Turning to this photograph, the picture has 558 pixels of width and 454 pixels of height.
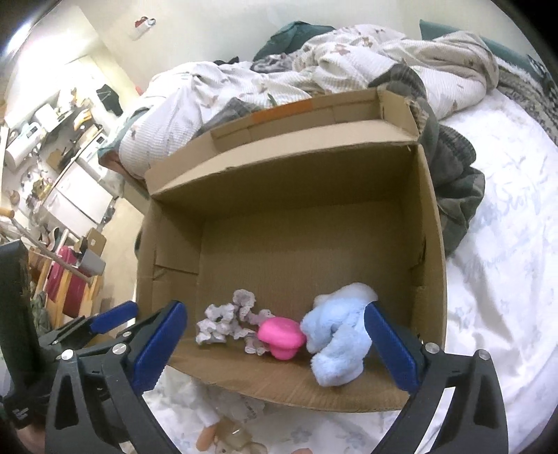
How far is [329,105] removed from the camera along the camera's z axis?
0.264 metres

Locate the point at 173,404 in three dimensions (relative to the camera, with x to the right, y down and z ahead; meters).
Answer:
(-0.149, 0.232, 0.213)

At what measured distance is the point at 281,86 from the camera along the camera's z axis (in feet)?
1.379

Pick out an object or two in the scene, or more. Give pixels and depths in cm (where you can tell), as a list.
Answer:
- fluffy blue plush (337, 344): 13.1 cm
- white sheet (506, 279)
- pink rubber toy (281, 332): 19.2 cm

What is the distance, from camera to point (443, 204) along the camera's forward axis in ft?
0.570

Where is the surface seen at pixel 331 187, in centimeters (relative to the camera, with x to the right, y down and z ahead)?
(5.3, -5.3, 20.2)

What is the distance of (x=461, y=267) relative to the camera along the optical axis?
185 mm

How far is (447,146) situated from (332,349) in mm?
250

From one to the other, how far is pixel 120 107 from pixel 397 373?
368.5cm

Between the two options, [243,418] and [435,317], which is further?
[243,418]

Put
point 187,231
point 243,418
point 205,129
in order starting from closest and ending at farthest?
point 243,418
point 187,231
point 205,129

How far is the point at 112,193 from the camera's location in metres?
2.142

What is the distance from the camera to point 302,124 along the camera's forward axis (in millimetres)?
294

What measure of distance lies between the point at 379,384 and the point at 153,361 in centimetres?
15.6

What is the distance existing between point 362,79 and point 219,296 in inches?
16.56

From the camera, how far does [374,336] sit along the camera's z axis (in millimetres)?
92

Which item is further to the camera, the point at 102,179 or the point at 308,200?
the point at 102,179

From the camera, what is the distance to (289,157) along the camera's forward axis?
0.520 ft
